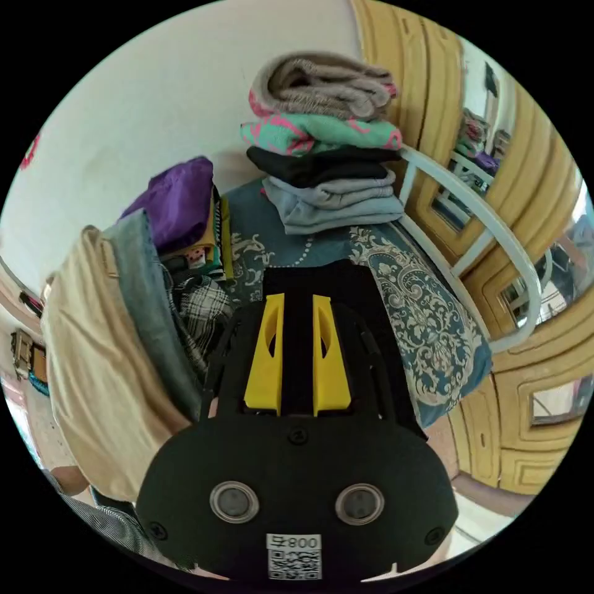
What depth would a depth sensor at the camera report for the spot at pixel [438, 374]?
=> Roughly 25.7 cm
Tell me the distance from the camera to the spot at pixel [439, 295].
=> Roughly 30.5 cm
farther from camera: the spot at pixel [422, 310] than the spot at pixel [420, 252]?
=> No
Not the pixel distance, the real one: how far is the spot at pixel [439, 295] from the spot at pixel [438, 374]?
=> Roughly 16.5 cm
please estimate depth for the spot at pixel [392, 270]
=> Roughly 35.2 cm
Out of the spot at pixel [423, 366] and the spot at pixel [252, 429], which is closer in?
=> The spot at pixel [252, 429]
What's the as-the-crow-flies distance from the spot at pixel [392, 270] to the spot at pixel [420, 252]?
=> Roughly 12.5 cm
